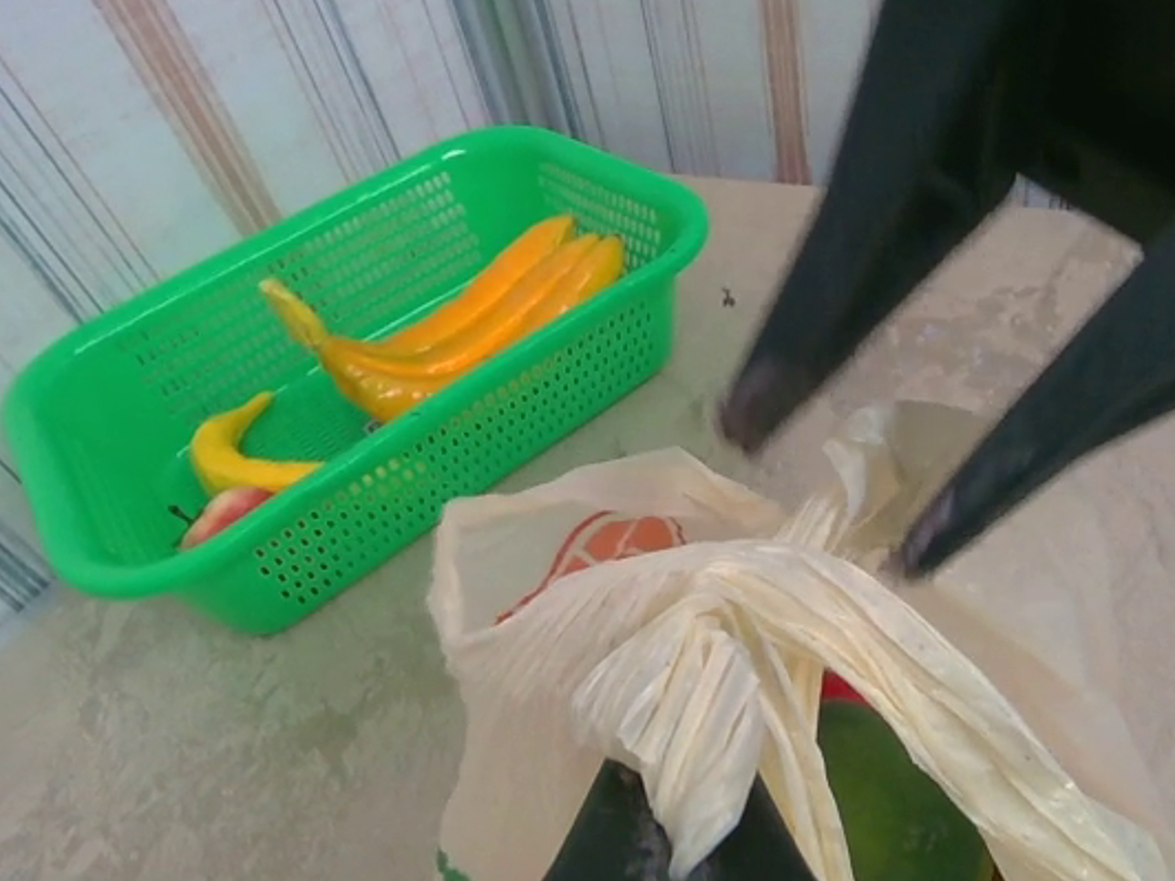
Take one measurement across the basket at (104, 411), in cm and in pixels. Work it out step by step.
Real size ≈ 36.9 cm
Edge pixels: (45, 551), (696, 200)
Size in pixels = √((696 - 45)² + (551 - 200)²) = 740 px
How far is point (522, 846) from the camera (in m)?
0.11
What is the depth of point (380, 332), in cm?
62.0
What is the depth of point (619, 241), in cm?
53.9
